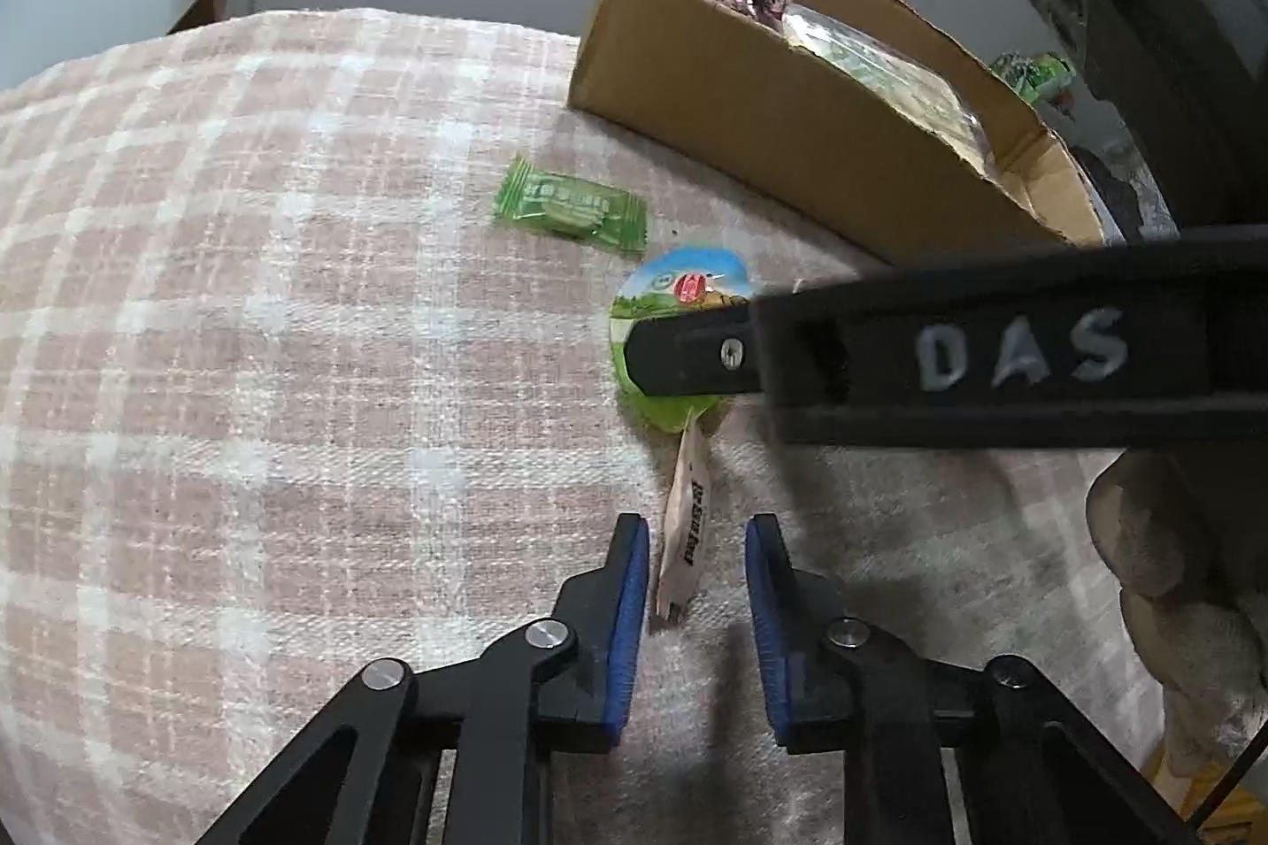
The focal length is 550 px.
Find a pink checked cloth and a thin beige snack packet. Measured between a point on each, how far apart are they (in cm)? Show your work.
Pink checked cloth: at (265, 332), depth ≈ 10.5 cm
Thin beige snack packet: at (686, 519), depth ≈ 12.0 cm
Offset in the image plane ≈ 11.5 cm
Depth offset = 12.0 - 10.5 = 1.5 cm
Total distance = √(offset in the image plane² + depth offset²) = √(11.5² + 1.5²) = 11.6 cm
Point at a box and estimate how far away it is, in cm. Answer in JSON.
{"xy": [796, 102], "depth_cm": 15.9}
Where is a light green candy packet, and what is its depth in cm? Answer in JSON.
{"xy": [571, 210], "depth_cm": 15.4}
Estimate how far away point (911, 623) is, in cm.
14.7
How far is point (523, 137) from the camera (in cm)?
16.5
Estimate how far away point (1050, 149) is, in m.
0.269
